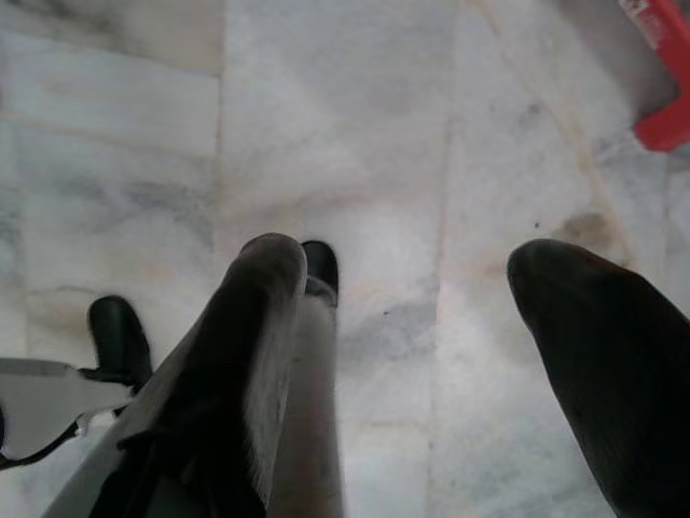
**Question:** Report the depth value at pixel (257, 249).
[A] 323 mm
[B] 207 mm
[C] 85 mm
[D] 133 mm
**Answer:** [C]

**Question:** Is the distance from the camera to pixel (382, 284) smaller than the distance from the camera to pixel (511, 278)?
[A] Yes
[B] No
**Answer:** [B]

**Question:** At what distance from the camera does pixel (366, 94) appear?
[A] 619 mm
[B] 1007 mm
**Answer:** [A]

**Question:** From the camera, how far is pixel (498, 181)?
[A] 443 mm
[B] 624 mm
[C] 879 mm
[D] 1237 mm
**Answer:** [B]

**Question:** Depth reading at pixel (400, 448)?
[A] 332 mm
[B] 647 mm
**Answer:** [B]

**Question:** Pixel (490, 180) is how far from the camera?
[A] 1334 mm
[B] 624 mm
**Answer:** [B]

